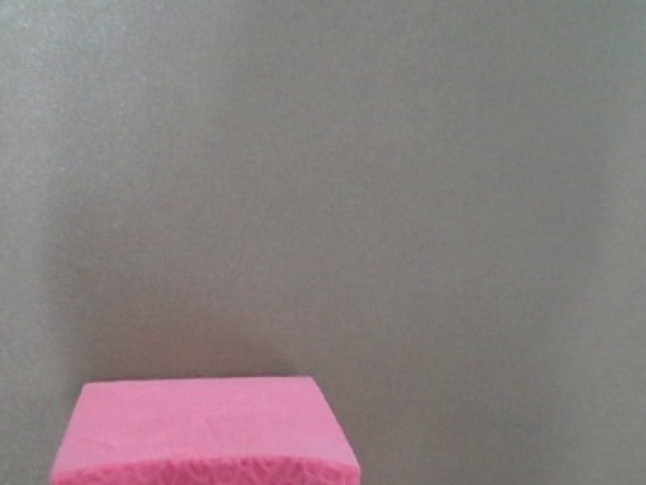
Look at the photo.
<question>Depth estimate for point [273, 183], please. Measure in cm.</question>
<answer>18.7 centimeters or so.</answer>
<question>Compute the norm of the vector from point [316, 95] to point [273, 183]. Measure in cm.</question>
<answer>Around 2.5 centimeters.</answer>
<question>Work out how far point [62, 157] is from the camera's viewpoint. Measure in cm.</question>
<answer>About 17.7 centimeters.</answer>
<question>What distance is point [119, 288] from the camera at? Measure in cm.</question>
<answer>I'd estimate 18.1 centimeters.</answer>
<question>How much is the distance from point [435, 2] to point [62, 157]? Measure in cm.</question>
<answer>Around 10.4 centimeters, point to point.</answer>
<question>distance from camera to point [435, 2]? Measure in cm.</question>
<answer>Maybe 19.3 centimeters.</answer>
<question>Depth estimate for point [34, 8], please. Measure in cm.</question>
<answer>Depth: 17.4 centimeters.</answer>
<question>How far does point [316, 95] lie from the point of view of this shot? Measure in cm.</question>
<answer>It's 18.8 centimeters away.</answer>
